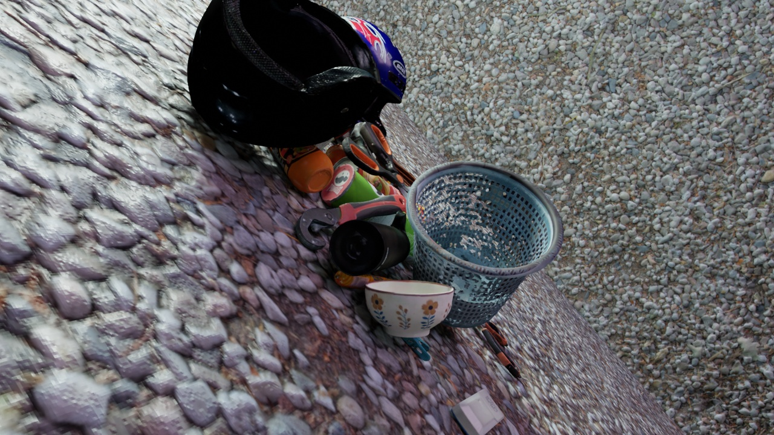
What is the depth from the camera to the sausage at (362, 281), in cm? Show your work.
Edges: (335, 272), (391, 279)
Actual size across the view ≈ 7.7 cm
Apparent size = √((391 - 335)² + (279 - 272)²) = 56 px
Focal length ≈ 550 px
Distance = focal length × actual size / apparent size = 550 × 7.7 / 56 = 75.6 cm
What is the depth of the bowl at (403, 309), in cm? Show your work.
Edges: (366, 304), (452, 304)
Actual size across the view ≈ 11.0 cm
Apparent size = 452 - 366 = 86 px
Distance = focal length × actual size / apparent size = 550 × 11.0 / 86 = 70.3 cm
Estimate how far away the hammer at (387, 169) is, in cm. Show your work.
Edges: (365, 121), (410, 236)
Actual size across the view ≈ 25.0 cm
Apparent size = √((410 - 365)² + (236 - 121)²) = 123 px
Distance = focal length × actual size / apparent size = 550 × 25.0 / 123 = 111.8 cm
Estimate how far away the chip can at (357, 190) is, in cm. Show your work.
Edges: (321, 191), (415, 249)
Actual size across the view ≈ 18.7 cm
Apparent size = √((415 - 321)² + (249 - 191)²) = 110 px
Distance = focal length × actual size / apparent size = 550 × 18.7 / 110 = 93.5 cm
